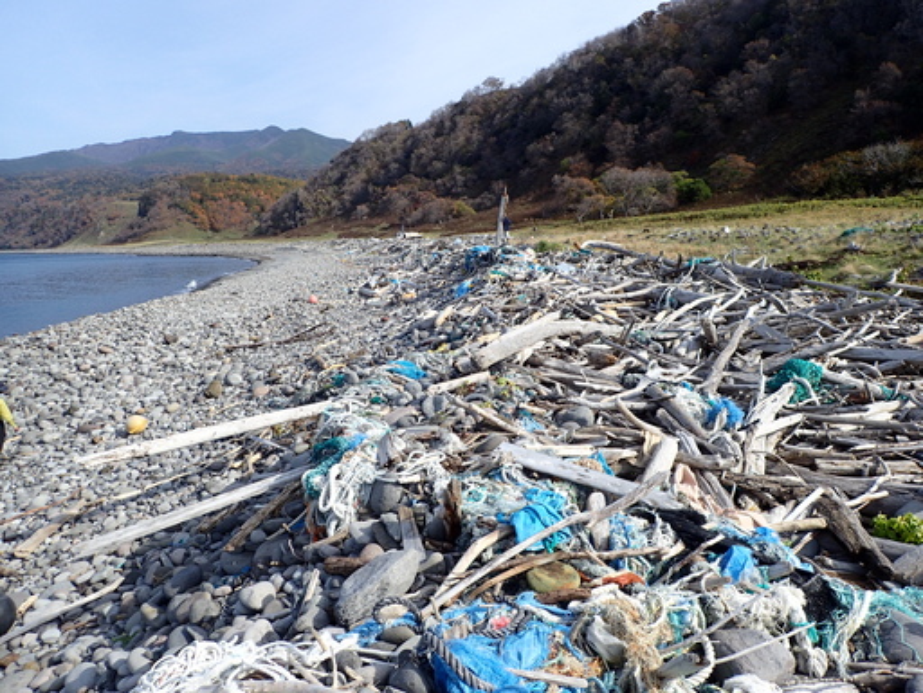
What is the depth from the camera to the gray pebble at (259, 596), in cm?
310.0
